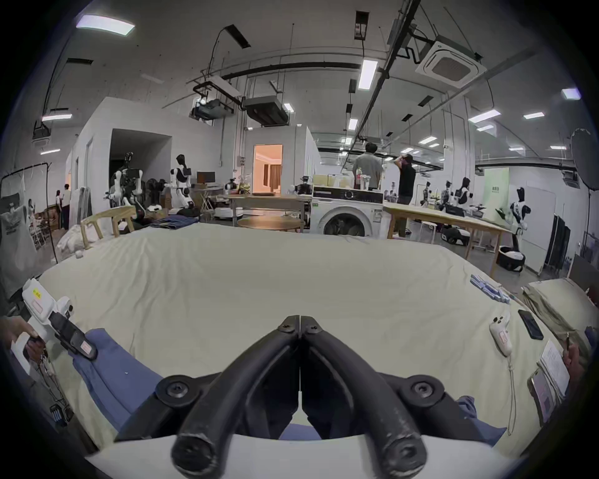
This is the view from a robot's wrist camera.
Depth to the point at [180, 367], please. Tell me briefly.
That's 7 in.
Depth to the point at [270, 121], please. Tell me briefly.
That's 204 in.
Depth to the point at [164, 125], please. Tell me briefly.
That's 126 in.
